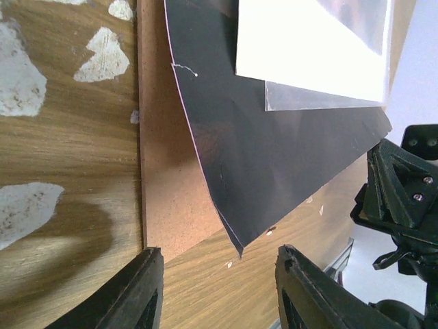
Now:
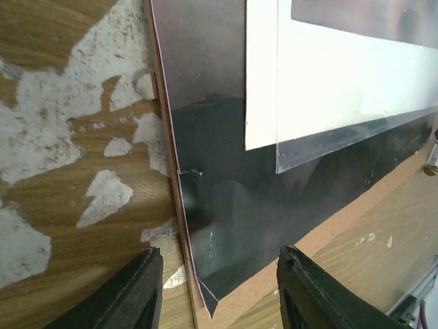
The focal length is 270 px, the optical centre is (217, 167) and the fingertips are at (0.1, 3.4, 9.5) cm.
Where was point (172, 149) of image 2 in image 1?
[165, 38]
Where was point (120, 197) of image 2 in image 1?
[117, 64]
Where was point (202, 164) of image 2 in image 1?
[196, 67]
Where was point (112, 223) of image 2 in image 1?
[107, 90]
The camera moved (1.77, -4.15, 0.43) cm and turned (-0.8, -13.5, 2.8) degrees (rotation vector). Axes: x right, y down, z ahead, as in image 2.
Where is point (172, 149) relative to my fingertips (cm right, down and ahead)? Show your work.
In image 1: (165, 38)
Lens distortion: small
With the camera's turn undone = (165, 38) rotated by (0.8, 13.5, -2.8) degrees = (223, 37)
Parallax in y = 37 − 149 = -112 px
Pixels from centre = 37 − 167 = -130 px
Depth = (focal length × move down − pixels from centre × move ahead) ÷ parallax = (270 × (-4.15) − (-130) × 0.43) ÷ (-112) = (-1120.5 − (-55.9)) ÷ (-112) = -1064.6 ÷ (-112) = 9.5 cm
Right of the camera = (x − centre x) × depth ÷ focal length = (172 − 217) × 9.5 ÷ 270 = -1.6 cm
Down from the camera = (y − centre y) × depth ÷ focal length = (149 − 167) × 9.5 ÷ 270 = -0.6 cm
Offset = (right, down, depth) − fingertips = (-1.6, -0.6, 9.5) − (0.1, 3.4, 9.5) = (-1.7, -4.0, 0.0) cm
Between the fingers? no
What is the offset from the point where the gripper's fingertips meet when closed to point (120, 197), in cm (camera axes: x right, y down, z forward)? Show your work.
In image 1: (117, 64)
Lens distortion: small
With the camera's turn undone = (117, 64) rotated by (0.8, 13.5, -2.8) degrees = (180, 69)
Parallax in y = 69 − 197 = -128 px
Pixels from centre = 69 − 167 = -98 px
Depth = (focal length × move down − pixels from centre × move ahead) ÷ parallax = (270 × (-4.15) − (-98) × 0.43) ÷ (-128) = (-1120.5 − (-42.14)) ÷ (-128) = -1078.36 ÷ (-128) = 8.4 cm
Right of the camera = (x − centre x) × depth ÷ focal length = (120 − 217) × 8.4 ÷ 270 = -3.0 cm
Down from the camera = (y − centre y) × depth ÷ focal length = (197 − 167) × 8.4 ÷ 270 = 0.9 cm
Offset = (right, down, depth) − fingertips = (-3.0, 0.9, 8.4) − (0.1, 3.4, 9.5) = (-3.1, -2.5, -1.1) cm
Between the fingers? no
